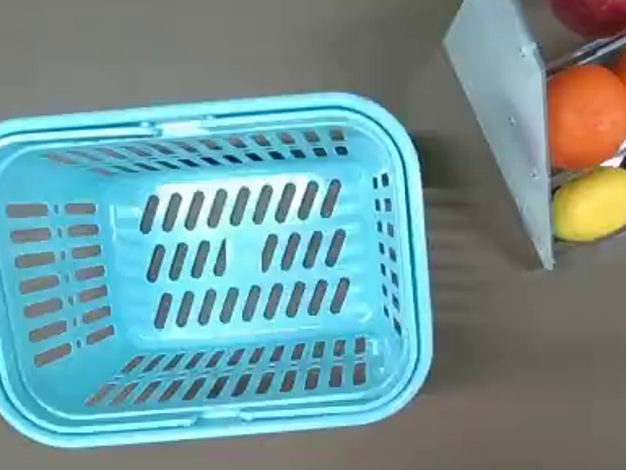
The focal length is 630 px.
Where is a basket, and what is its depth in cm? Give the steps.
Location: (191, 116)
Endpoints: (179, 104), (205, 438)
Span in pixels = √((205 - 179)² + (438 - 104)²) = 335 px
True span ≈ 23.3 cm
Depth = focal length · true span / span in pixels = 630 · 23.3 / 335 = 43.8 cm
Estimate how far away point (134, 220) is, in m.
0.606
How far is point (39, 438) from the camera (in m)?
0.448
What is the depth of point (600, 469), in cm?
66.2
